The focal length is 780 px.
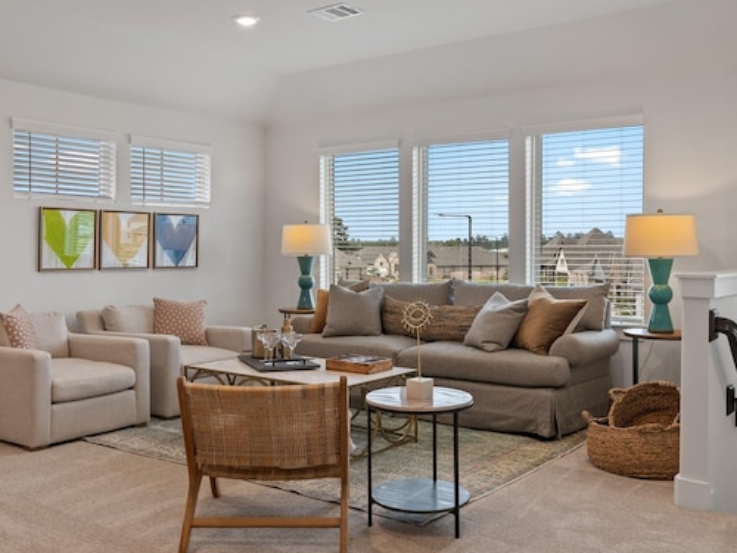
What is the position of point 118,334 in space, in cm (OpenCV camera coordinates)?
(-189, 44, 587)

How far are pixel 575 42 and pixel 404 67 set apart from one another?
1.46m

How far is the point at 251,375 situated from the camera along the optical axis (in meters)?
4.41

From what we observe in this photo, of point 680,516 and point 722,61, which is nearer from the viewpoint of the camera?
point 680,516

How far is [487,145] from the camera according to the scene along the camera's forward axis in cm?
666

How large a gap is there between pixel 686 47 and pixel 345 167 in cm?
321

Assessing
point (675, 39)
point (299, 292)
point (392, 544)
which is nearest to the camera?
point (392, 544)

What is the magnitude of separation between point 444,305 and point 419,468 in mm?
2044

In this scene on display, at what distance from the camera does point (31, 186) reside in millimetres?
5939

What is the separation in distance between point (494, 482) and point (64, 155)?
13.9ft

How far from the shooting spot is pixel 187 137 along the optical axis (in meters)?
7.21

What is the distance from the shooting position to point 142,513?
3545mm

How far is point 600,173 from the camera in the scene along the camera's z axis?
608 cm

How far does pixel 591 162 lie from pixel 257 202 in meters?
3.40

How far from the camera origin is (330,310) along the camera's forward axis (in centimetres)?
635

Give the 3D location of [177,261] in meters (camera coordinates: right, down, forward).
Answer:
(-1.74, -0.13, 7.08)

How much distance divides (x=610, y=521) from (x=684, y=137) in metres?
3.22

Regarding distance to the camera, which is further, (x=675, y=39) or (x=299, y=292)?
(x=299, y=292)

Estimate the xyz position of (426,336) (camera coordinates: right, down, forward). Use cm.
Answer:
(45, 47, 609)

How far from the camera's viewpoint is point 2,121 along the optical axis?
5739 millimetres

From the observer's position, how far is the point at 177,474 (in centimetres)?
420

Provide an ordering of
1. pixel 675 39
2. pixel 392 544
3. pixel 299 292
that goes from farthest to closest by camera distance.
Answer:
pixel 299 292, pixel 675 39, pixel 392 544

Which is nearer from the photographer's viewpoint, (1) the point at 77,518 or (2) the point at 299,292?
(1) the point at 77,518
